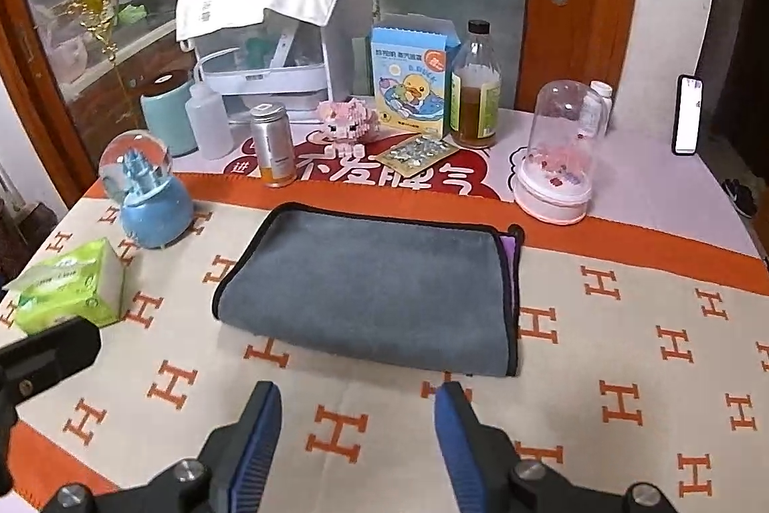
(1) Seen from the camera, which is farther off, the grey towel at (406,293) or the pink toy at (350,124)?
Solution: The pink toy.
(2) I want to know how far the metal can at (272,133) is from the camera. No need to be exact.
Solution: 0.50 metres.
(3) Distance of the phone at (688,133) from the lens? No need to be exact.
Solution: 0.56 metres.
